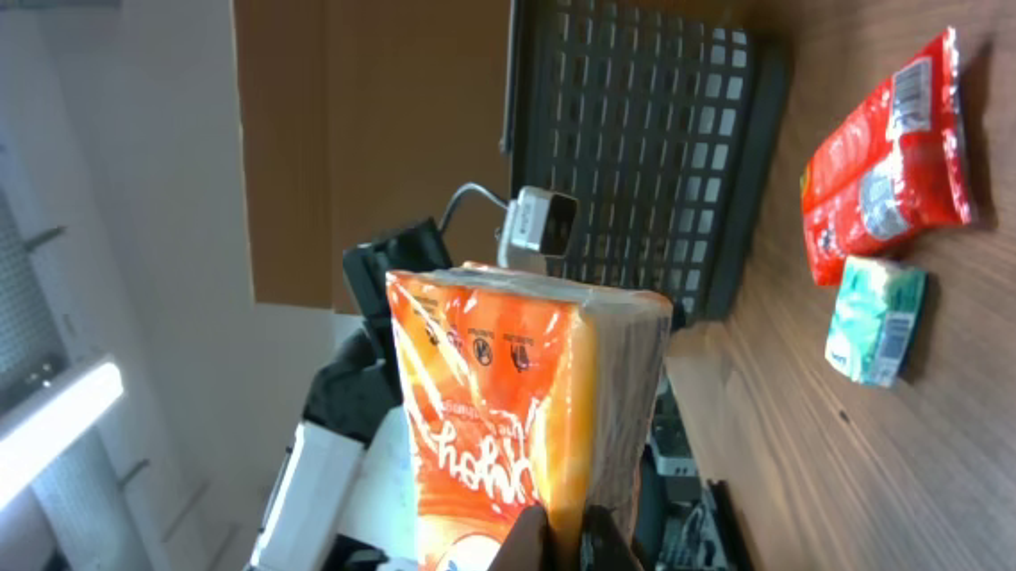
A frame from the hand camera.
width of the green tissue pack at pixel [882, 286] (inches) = 1.8
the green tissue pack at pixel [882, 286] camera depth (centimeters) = 33.8
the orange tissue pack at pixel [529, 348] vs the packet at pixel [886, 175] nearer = orange tissue pack
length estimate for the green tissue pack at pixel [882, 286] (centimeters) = 7.3
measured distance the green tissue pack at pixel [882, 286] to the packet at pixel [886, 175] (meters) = 0.064
